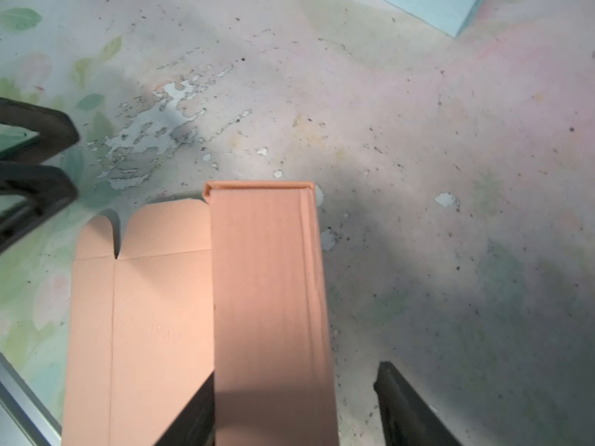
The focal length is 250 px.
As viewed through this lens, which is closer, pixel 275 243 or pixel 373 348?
pixel 275 243

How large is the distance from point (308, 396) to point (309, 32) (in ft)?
0.854

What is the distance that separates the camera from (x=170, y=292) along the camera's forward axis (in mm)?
202

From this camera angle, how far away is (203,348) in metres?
0.194

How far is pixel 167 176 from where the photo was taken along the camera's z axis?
219 millimetres

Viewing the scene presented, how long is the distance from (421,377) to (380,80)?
0.216 meters

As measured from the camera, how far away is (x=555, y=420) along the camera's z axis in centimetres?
15.5

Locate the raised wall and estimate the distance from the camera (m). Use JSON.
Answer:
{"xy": [269, 289], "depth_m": 0.086}

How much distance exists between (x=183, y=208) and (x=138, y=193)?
1.78 inches

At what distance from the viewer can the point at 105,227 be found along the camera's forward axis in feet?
0.708

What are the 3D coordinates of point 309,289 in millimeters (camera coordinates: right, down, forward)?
(4, 22, 89)

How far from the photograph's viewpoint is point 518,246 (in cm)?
17.7

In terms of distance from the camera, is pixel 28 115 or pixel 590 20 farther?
pixel 590 20

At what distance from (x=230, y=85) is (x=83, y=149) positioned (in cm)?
14.5

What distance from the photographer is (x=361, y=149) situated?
0.671ft

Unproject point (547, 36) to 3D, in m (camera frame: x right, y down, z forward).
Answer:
(0.201, -0.140, 0.205)

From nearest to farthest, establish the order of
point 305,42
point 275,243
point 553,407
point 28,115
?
point 275,243 → point 28,115 → point 553,407 → point 305,42

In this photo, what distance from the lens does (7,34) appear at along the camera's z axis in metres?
0.272
